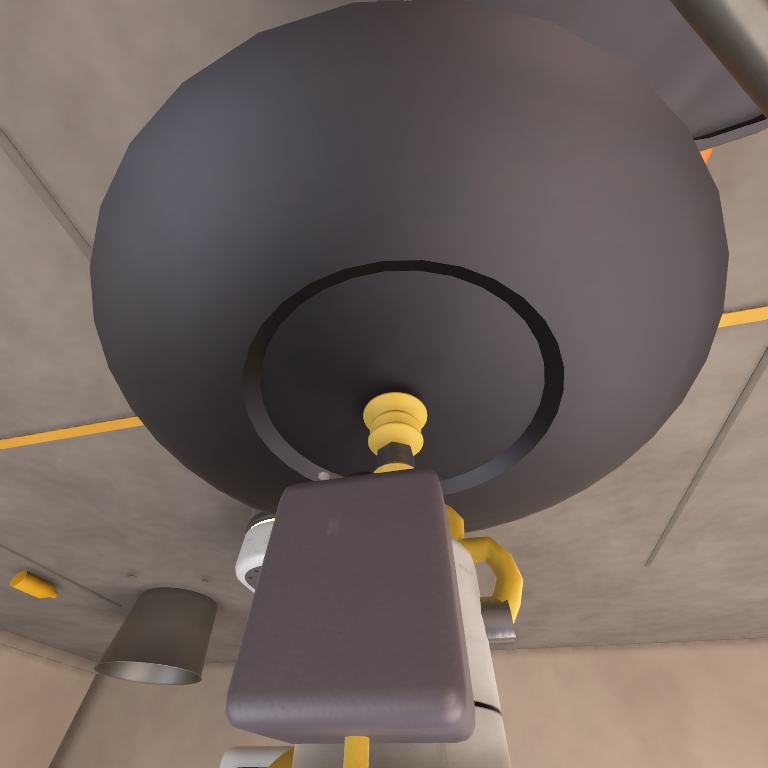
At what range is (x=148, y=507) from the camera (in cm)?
101.5

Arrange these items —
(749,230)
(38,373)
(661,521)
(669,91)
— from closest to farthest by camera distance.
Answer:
(669,91)
(749,230)
(38,373)
(661,521)

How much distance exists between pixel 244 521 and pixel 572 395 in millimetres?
1134

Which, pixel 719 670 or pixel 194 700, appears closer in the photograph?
pixel 719 670

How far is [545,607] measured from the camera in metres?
1.49

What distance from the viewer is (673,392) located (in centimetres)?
12.8

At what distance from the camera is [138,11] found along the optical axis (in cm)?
37.4

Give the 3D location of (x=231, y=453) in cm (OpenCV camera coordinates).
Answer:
(-6.7, 3.0, 15.2)

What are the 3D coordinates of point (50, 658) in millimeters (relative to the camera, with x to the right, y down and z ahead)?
(-1894, 1559, 1968)

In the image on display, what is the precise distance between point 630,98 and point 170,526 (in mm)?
1341

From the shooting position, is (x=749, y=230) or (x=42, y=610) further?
(x=42, y=610)

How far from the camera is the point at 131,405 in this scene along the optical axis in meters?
0.14

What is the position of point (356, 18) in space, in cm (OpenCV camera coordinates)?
(-0.6, -7.3, 7.0)

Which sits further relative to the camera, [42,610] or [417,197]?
[42,610]

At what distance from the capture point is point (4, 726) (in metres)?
1.75

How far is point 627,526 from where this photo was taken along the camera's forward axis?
104.7cm

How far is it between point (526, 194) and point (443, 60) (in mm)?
34

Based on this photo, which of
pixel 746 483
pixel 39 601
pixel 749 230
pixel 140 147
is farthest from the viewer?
pixel 39 601

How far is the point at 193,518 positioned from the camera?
1052 mm

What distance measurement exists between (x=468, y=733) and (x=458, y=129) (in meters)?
0.11

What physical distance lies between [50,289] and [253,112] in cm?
73.8

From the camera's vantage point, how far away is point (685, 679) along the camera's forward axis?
1659mm

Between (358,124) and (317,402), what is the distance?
0.09m
